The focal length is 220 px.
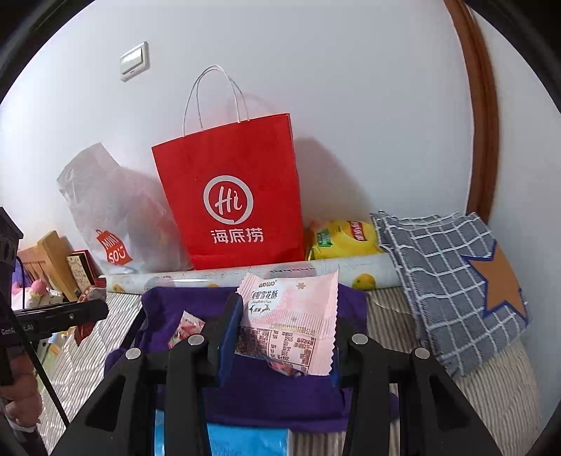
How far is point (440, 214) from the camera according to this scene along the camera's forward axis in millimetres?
362

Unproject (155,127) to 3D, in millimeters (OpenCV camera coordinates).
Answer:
(-272, -262, 379)

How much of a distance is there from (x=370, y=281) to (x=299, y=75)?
391mm

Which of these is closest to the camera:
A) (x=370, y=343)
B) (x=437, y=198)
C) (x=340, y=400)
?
(x=370, y=343)

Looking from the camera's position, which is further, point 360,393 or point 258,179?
point 258,179

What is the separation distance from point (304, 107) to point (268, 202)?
8.21 inches

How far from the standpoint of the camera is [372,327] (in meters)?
0.275

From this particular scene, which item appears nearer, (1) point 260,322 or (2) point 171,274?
(1) point 260,322

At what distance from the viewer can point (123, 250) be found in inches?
14.31

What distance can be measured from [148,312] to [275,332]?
1.044ft

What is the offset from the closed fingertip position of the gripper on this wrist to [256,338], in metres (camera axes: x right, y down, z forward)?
(-0.011, 0.009, -0.033)

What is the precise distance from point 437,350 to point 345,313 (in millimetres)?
138

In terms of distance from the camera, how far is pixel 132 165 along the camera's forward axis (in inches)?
16.81

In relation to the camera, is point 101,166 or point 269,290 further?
point 101,166

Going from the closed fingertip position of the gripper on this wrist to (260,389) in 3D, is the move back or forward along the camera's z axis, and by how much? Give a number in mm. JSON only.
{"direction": "forward", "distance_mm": 86}

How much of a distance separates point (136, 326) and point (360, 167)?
514 millimetres

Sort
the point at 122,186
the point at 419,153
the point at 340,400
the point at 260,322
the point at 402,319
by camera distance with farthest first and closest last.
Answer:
the point at 419,153, the point at 122,186, the point at 402,319, the point at 340,400, the point at 260,322

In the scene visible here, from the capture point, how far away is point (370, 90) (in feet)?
1.026

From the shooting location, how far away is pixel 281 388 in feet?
0.702

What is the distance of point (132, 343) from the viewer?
0.861 feet

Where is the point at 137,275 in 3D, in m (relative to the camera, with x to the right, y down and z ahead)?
(-0.287, 0.066, 0.377)

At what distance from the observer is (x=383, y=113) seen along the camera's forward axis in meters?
0.334

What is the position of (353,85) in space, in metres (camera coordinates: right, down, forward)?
(0.149, -0.304, 0.313)

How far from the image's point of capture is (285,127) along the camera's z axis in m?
0.255

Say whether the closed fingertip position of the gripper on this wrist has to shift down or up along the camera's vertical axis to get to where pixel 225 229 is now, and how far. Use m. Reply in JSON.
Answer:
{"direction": "up", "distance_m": 0.061}

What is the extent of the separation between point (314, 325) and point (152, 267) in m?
0.407

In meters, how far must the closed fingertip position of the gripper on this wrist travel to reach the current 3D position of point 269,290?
0.024
